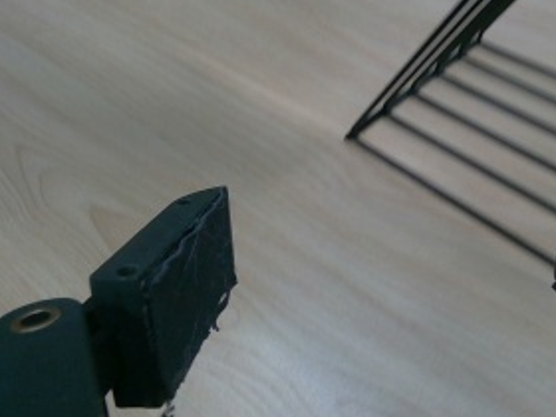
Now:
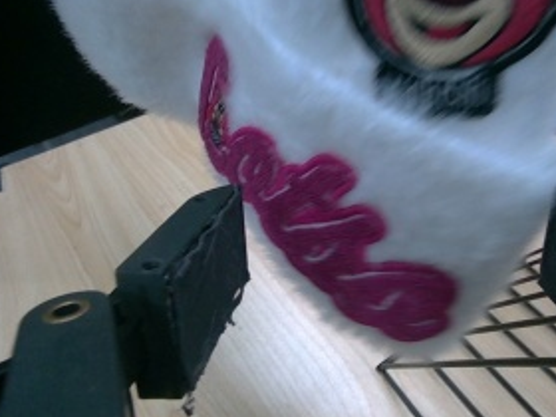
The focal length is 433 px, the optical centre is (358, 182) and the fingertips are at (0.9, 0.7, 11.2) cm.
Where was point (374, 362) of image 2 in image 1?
[340, 132]
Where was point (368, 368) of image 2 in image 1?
[335, 141]
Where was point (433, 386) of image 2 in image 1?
[404, 138]
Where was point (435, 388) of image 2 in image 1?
[408, 140]
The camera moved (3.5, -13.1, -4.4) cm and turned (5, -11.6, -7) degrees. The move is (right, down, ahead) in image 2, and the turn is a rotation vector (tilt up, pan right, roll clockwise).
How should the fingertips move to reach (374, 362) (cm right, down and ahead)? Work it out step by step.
In image 1: (340, 132)
Lens distortion: small
Corrected for the turn = (340, 132) rotated by (-5, 11.6, 7) degrees = (432, 173)
Shift in y = 173 - 362 = -189 px
Pixels from centre = 173 - 182 = -9 px
Depth = (focal length * move down - pixels from centre * move ahead) / shift = (433 * (-13.1) - (-9) * (-4.4)) / (-189) = (-5672.3 - 39.6) / (-189) = -5711.9 / (-189) = 30.2 cm
Right of the camera = (x - centre x) * depth / focal length = (374 - 358) * 30.2 / 433 = 1.1 cm
Down from the camera = (y - centre y) * depth / focal length = (362 - 182) * 30.2 / 433 = 12.6 cm
Offset = (right, down, depth) - fingertips = (1.1, 12.6, 30.2) - (0.9, 0.7, 11.2) = (0.2, 11.9, 19.0) cm
Would the fingertips close on that exact spot? no
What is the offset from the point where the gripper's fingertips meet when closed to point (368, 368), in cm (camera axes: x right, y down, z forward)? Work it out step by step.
In image 1: (335, 141)
Lens distortion: small
Corrected for the turn = (335, 141) rotated by (-5, 11.6, 7) degrees = (426, 182)
Shift in y = 182 - 368 = -186 px
Pixels from centre = 182 - 182 = 0 px
Depth = (focal length * move down - pixels from centre * move ahead) / shift = (433 * (-13.1) - 0 * (-4.4)) / (-186) = (-5672.3 - 0) / (-186) = -5672.3 / (-186) = 30.5 cm
Right of the camera = (x - centre x) * depth / focal length = (368 - 358) * 30.5 / 433 = 0.7 cm
Down from the camera = (y - centre y) * depth / focal length = (368 - 182) * 30.5 / 433 = 13.1 cm
Offset = (right, down, depth) - fingertips = (0.7, 13.1, 30.5) - (0.9, 0.7, 11.2) = (-0.2, 12.4, 19.3) cm
Would the fingertips close on that exact spot? no
